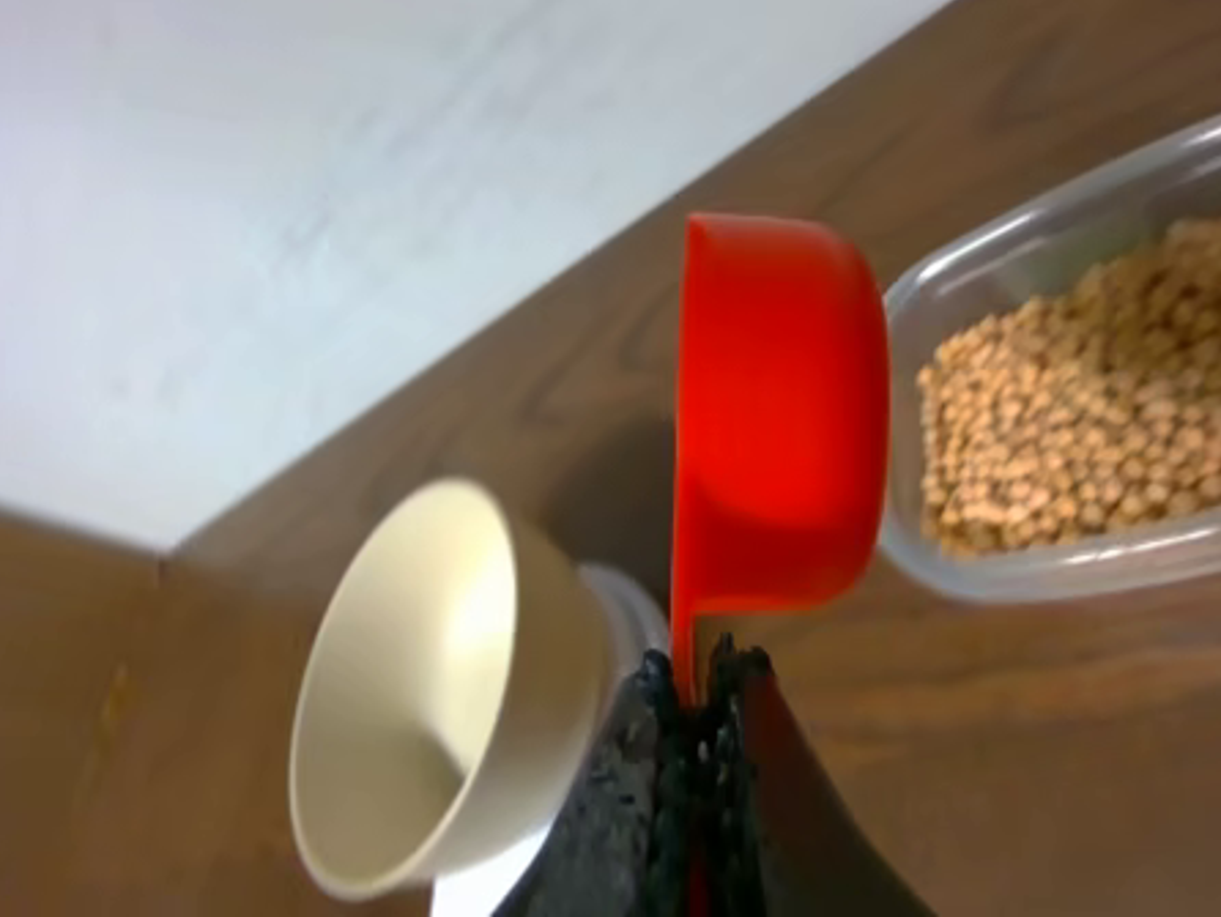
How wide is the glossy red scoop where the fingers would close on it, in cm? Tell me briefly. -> Best guess: 2.2 cm.
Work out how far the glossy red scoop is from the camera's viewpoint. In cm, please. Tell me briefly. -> Looks like 9.1 cm.
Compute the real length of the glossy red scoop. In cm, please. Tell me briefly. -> Probably 4.4 cm.
